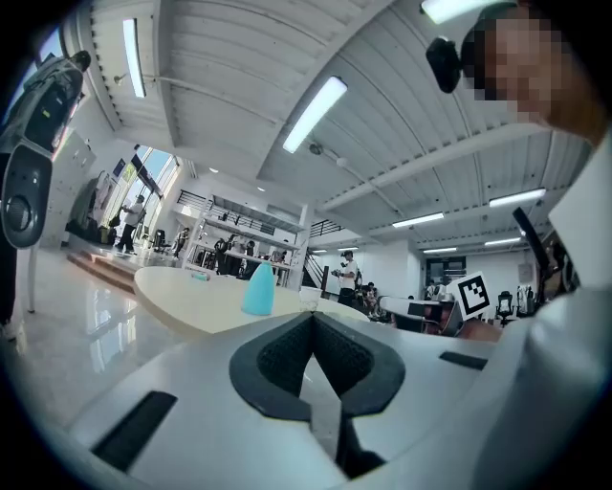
What is the distance between the camera and the cup at (310, 297)? (in m)
From the lens, the cup at (310, 297) is about 0.45 m away.

In this photo, does the container at (257, 291) lie less than 0.7 m from the point the shot was taken from? True or false?
True.

How far away does pixel (420, 232) sit from the point where this was shot? (in m)
Pixel (420, 232) has a depth from the camera of 4.10 m.

